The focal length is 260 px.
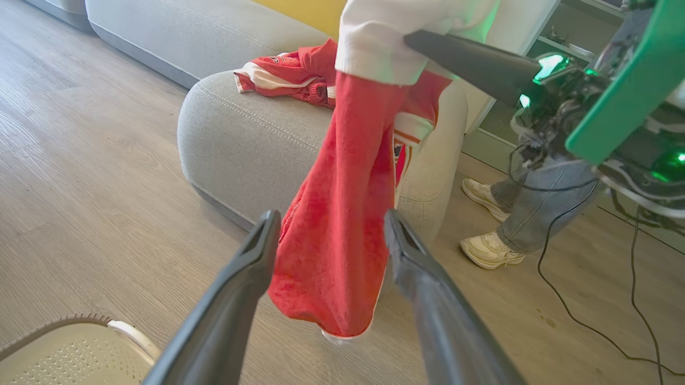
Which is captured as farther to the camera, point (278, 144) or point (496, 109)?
point (496, 109)

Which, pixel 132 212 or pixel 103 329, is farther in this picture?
pixel 132 212

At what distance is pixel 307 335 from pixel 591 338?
0.859 m

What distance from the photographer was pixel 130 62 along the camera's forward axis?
1.174 m

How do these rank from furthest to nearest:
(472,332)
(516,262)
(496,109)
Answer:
(496,109)
(516,262)
(472,332)

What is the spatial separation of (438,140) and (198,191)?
1.892 feet

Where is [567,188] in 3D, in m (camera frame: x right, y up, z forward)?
(0.619, -0.013, 0.692)

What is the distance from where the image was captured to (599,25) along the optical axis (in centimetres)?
110.2

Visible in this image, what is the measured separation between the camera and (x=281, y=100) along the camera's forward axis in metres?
0.495

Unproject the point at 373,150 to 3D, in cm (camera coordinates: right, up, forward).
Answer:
(2.2, 2.2, 17.6)

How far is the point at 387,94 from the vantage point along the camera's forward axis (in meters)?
0.177

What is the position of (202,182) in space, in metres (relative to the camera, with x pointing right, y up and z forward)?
(-0.311, 0.004, 0.587)

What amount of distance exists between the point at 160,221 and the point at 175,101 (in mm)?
631

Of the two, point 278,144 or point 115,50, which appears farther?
point 115,50

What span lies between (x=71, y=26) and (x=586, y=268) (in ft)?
8.728

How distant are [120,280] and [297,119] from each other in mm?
479

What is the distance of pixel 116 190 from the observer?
0.659 meters

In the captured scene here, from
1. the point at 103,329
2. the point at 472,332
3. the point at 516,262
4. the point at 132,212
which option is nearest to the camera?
the point at 472,332

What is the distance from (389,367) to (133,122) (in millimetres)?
1059

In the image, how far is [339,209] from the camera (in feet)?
0.584

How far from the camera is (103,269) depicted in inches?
20.22

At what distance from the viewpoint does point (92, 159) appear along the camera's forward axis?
27.87 inches

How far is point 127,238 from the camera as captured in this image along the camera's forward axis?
576 millimetres
